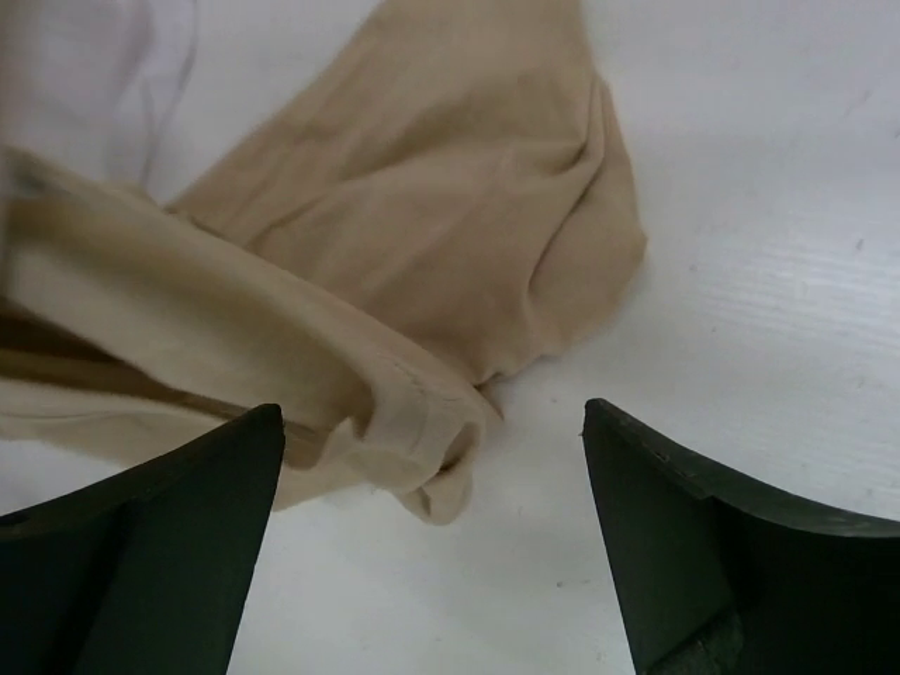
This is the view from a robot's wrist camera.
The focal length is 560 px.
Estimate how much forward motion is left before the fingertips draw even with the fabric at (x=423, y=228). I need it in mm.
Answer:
about 150 millimeters
